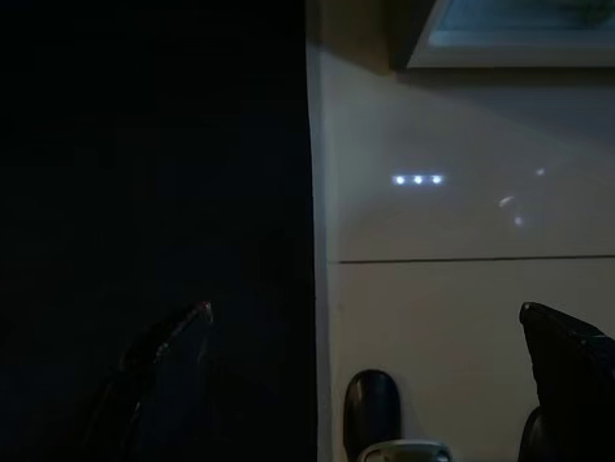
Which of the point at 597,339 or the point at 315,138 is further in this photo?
the point at 315,138

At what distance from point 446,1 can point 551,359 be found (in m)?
0.501

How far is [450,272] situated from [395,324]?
0.316 ft

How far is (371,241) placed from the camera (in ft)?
2.156

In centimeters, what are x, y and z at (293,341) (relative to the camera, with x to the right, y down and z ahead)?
(-1.7, 13.7, 64.1)

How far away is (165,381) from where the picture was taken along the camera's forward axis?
85 millimetres

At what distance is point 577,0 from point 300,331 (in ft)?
1.598

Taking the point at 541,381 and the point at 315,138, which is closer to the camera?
the point at 541,381

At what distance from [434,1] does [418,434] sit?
1.619 ft

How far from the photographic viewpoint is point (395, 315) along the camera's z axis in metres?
0.647

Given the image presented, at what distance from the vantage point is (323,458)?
0.628m

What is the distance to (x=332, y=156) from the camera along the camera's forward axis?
66.9 cm

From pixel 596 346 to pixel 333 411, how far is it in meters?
0.591

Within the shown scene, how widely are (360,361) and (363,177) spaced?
0.760 feet

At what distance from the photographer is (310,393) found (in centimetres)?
63.6

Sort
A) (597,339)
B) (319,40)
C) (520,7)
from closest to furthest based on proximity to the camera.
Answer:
(597,339) → (520,7) → (319,40)

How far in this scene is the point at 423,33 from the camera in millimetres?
572

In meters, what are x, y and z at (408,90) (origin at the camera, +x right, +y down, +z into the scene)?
(0.132, -0.182, 0.682)

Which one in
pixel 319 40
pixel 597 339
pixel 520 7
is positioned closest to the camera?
pixel 597 339

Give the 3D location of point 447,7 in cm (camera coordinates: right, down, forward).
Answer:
(14.8, -23.5, 55.3)

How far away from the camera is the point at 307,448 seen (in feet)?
2.062

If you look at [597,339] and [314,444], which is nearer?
[597,339]

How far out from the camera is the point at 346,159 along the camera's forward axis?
66.9cm
